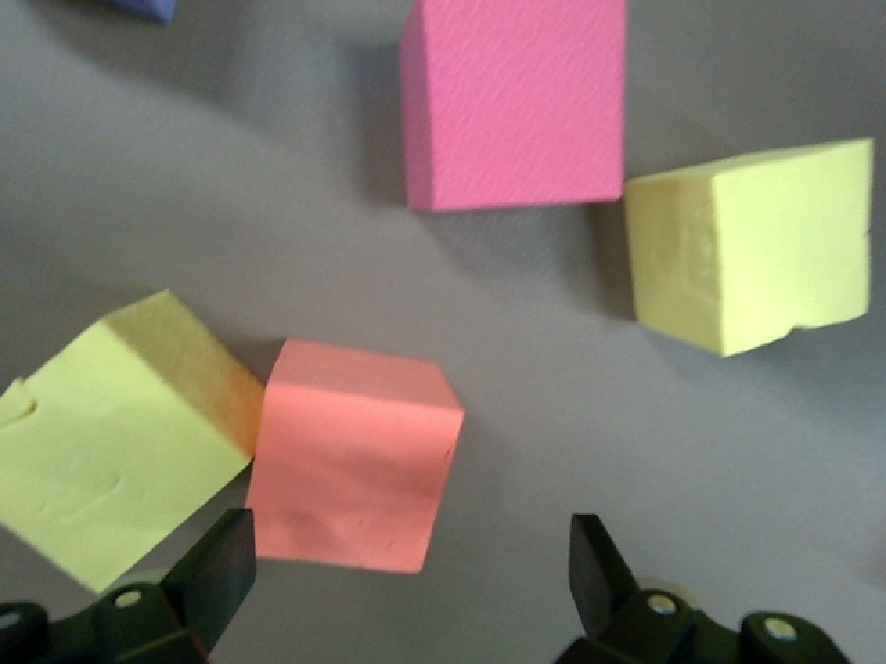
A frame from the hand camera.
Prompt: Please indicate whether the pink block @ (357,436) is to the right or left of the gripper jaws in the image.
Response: Left.

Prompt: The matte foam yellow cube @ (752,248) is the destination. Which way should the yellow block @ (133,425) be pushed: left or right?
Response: Right.

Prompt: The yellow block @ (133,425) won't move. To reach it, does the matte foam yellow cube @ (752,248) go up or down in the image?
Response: Down.

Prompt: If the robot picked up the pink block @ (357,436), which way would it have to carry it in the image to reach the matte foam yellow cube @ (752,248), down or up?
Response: Up.

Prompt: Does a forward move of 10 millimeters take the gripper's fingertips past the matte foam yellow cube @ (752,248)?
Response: No.

